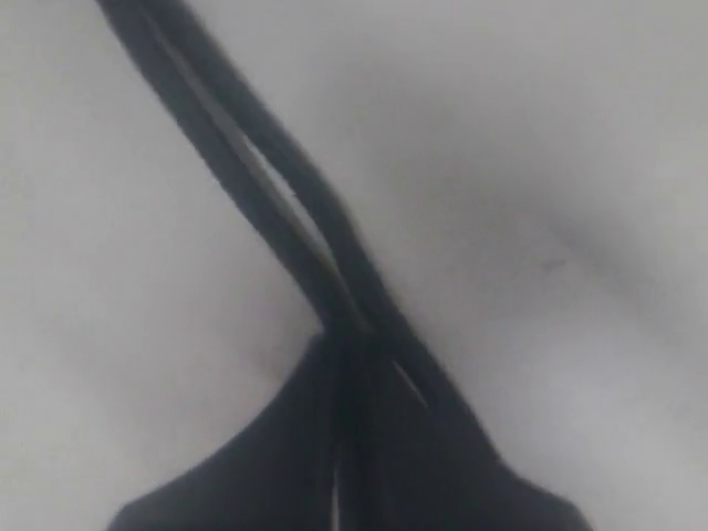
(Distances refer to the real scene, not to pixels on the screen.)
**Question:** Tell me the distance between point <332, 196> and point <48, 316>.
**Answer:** About 7 cm.

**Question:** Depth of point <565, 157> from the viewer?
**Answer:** It's roughly 10 cm from the lens.

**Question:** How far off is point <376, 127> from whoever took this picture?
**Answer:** Its depth is about 10 cm.

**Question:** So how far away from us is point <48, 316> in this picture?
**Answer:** Roughly 11 cm.

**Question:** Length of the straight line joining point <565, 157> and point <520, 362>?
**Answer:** Looks like 4 cm.

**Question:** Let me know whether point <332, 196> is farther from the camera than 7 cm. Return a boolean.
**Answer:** True

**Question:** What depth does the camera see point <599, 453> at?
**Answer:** The depth is 11 cm.

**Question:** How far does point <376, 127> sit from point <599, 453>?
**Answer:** Around 8 cm, point to point.

